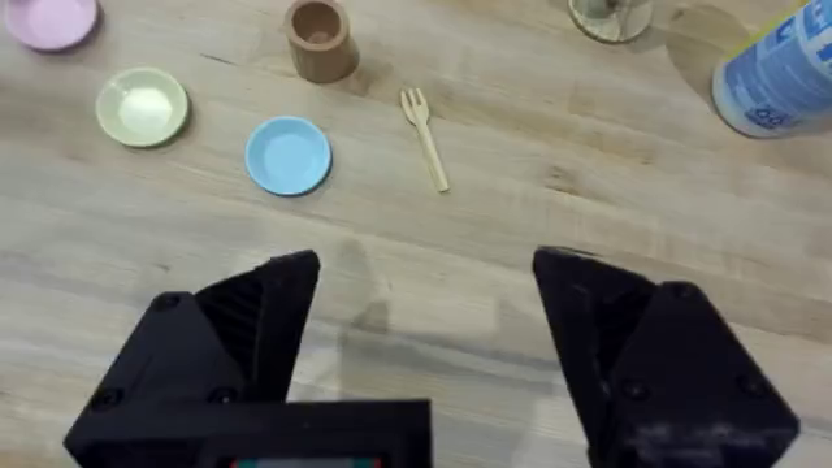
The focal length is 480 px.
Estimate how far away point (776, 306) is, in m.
0.497
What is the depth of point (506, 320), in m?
0.455
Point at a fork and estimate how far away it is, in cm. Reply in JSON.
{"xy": [421, 118], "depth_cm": 48.1}
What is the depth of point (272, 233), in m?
0.443
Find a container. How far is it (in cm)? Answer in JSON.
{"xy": [319, 38], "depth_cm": 46.2}
